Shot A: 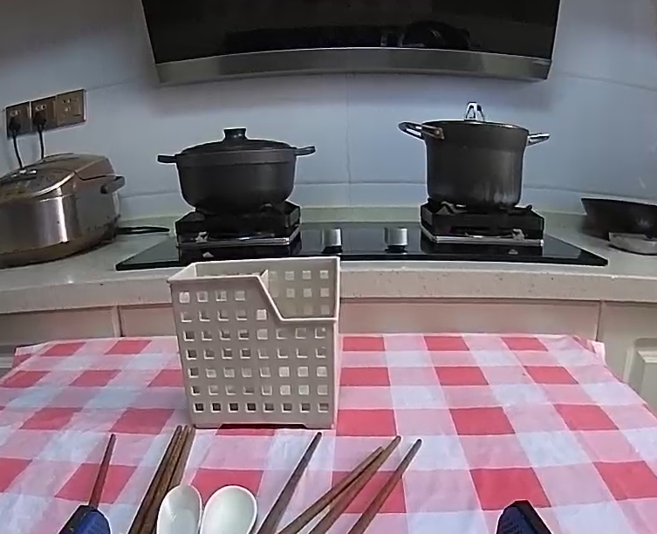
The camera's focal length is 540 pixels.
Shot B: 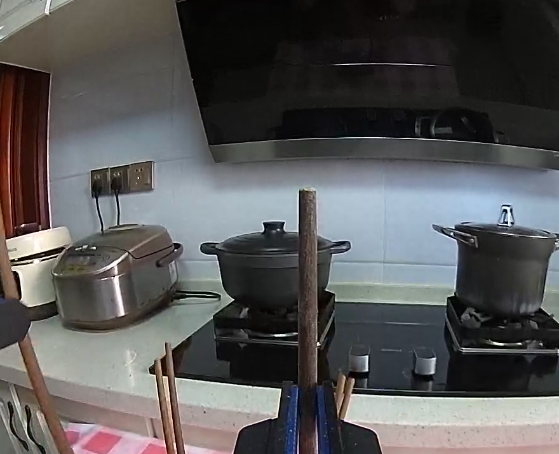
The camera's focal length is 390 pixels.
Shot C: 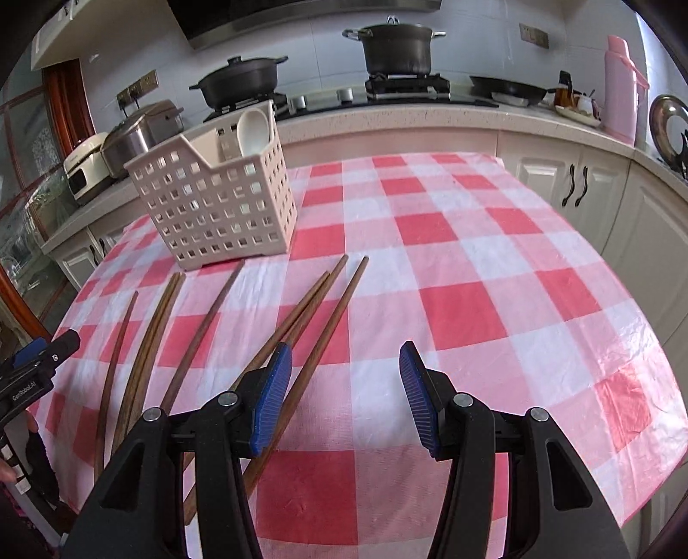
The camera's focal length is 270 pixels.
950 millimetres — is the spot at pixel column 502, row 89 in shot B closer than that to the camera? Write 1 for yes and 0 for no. 1
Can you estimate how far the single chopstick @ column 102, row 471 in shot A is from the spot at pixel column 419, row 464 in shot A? Around 272 millimetres.
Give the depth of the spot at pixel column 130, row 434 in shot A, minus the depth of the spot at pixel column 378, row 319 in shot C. 291 millimetres.
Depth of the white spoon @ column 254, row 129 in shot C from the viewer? Around 231 millimetres.
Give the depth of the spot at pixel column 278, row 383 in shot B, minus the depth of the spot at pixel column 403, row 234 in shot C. 295 millimetres.
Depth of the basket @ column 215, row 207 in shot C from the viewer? Around 222 millimetres.
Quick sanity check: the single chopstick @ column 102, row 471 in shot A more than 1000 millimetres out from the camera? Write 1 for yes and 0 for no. 0
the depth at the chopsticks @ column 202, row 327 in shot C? Around 205 millimetres.
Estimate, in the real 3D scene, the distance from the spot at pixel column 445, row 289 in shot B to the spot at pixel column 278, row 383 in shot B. Around 605 millimetres.
